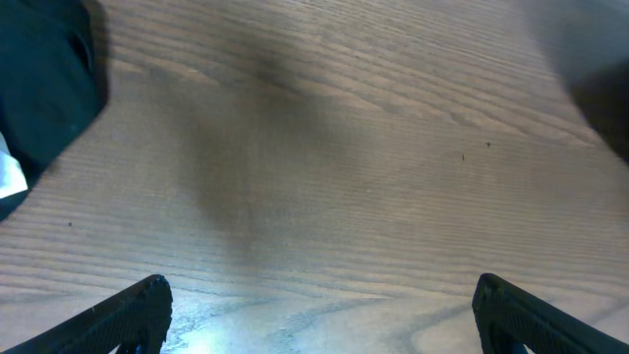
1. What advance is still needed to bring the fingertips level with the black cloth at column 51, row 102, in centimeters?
15.3 cm.
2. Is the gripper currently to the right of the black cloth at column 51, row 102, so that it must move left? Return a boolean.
True
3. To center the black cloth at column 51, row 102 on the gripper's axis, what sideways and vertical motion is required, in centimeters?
18.8 cm left, 2.1 cm up.
